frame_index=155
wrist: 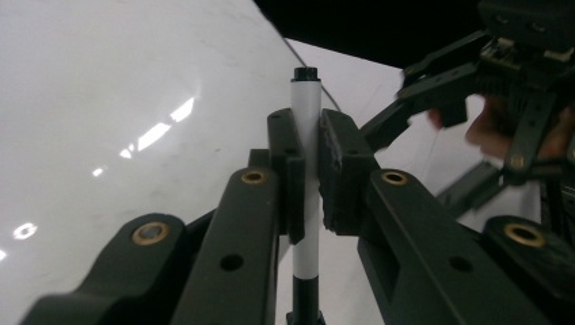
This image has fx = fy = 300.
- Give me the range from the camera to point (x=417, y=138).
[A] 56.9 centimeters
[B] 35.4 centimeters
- B
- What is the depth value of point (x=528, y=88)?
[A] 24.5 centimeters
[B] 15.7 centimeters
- B
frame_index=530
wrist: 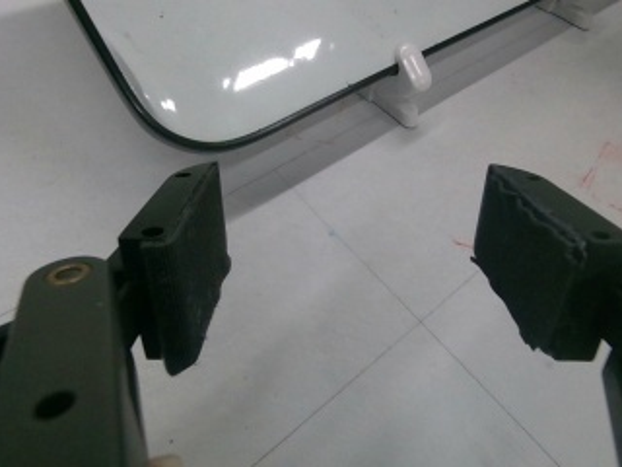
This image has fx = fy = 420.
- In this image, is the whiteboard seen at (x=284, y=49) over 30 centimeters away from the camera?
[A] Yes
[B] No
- B
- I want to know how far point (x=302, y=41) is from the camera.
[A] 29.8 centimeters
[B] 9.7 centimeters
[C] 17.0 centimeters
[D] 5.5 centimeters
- C
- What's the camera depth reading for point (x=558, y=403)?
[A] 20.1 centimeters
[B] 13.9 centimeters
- B
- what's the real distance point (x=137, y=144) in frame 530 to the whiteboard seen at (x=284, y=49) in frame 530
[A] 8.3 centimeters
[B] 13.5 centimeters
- A
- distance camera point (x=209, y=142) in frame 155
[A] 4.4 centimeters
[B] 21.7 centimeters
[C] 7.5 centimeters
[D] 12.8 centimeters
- B
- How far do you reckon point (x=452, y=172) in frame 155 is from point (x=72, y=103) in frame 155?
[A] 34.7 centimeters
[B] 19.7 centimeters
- A
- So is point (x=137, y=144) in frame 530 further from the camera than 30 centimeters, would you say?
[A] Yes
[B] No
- B
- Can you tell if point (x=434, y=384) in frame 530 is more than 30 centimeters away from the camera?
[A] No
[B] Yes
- A
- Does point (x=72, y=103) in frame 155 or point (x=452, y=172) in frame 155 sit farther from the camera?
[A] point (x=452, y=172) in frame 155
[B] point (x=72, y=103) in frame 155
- A
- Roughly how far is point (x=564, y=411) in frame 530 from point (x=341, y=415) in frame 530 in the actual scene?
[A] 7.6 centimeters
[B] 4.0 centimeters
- A
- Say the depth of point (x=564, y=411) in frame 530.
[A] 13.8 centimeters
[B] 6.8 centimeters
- A
